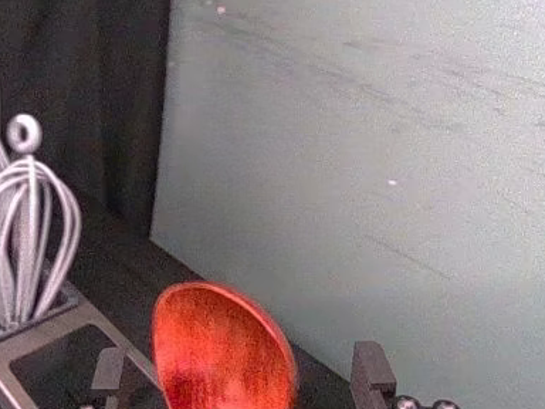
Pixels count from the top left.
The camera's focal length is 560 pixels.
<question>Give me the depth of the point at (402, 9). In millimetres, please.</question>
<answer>roughly 655 millimeters</answer>
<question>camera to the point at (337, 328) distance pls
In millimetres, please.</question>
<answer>roughly 884 millimeters</answer>
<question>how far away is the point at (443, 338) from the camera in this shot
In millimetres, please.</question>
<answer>roughly 781 millimeters</answer>
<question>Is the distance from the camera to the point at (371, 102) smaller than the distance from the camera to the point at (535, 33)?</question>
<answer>no</answer>
